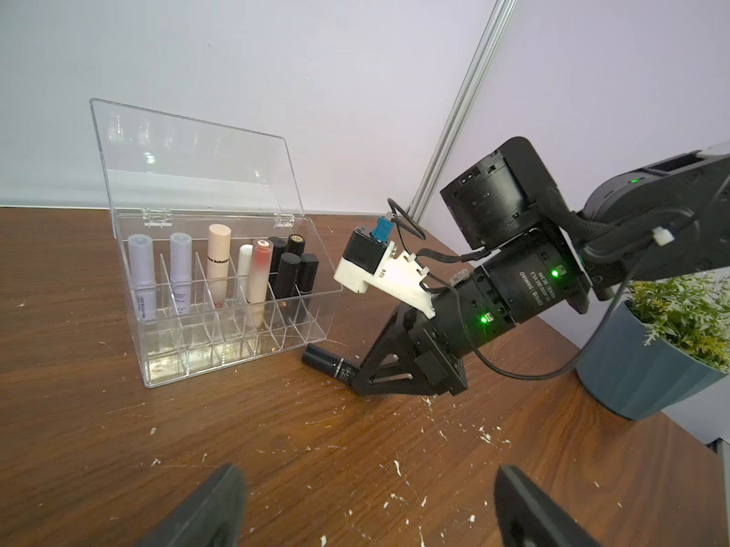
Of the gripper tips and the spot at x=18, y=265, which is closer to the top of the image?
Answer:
the spot at x=18, y=265
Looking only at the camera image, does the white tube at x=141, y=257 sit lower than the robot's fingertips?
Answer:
no
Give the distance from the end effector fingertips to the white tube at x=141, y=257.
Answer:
0.262 metres
